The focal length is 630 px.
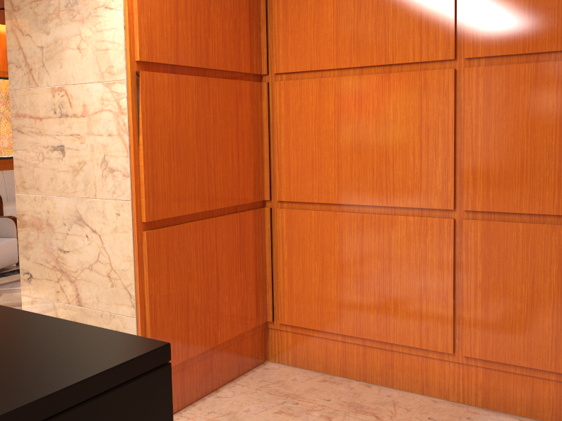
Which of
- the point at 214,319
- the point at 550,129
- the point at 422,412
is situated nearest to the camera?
the point at 550,129

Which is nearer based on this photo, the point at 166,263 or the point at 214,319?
the point at 166,263

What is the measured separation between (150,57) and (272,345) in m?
2.07

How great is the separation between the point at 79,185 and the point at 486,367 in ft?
7.81

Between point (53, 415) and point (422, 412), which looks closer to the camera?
point (53, 415)

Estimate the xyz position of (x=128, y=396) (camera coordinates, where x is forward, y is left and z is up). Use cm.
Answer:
(108, 26, -32)

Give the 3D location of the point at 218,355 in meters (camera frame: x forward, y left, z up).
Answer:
(3.77, 0.37, -0.86)

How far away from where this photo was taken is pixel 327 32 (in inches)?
144

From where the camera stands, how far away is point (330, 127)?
3714 millimetres

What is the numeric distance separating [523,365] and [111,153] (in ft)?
7.80

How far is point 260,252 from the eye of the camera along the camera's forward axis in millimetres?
4020

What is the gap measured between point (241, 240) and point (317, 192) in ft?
1.79

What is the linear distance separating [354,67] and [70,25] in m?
1.57

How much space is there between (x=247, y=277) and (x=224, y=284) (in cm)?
24

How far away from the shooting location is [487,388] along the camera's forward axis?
3.43 m

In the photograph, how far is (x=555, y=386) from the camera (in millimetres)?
3240

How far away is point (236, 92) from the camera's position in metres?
3.72

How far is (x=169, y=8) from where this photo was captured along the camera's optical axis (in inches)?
126

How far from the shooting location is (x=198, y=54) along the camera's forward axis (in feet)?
11.1

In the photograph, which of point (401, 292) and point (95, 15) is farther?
point (401, 292)

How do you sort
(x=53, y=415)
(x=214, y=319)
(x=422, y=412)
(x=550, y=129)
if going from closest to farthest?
(x=53, y=415) → (x=550, y=129) → (x=422, y=412) → (x=214, y=319)

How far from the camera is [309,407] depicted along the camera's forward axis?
3.51 metres

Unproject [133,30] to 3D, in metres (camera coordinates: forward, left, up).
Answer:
(3.02, 0.72, 0.88)
